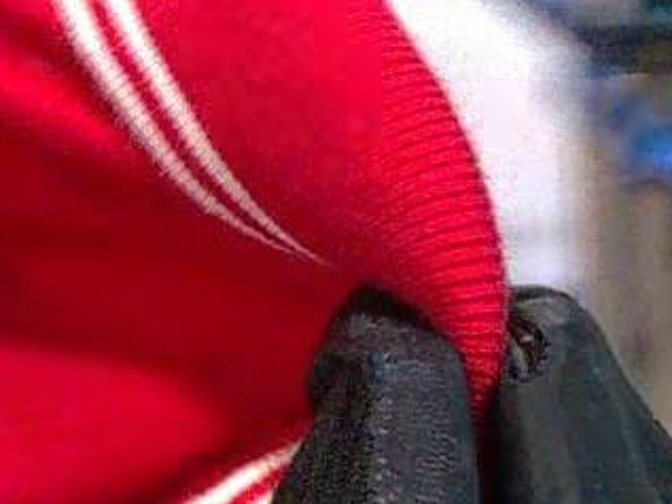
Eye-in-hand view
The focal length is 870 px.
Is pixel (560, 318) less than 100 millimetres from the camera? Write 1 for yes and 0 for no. 1
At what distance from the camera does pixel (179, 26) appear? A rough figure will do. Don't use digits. eighty-seven millimetres
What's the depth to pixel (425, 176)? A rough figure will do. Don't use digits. seventy-five millimetres
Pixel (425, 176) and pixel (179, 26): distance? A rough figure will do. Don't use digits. thirty-one millimetres
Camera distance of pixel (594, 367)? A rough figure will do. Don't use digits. seventy-two millimetres
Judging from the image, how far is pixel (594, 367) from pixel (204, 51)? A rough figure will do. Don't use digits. forty-eight millimetres
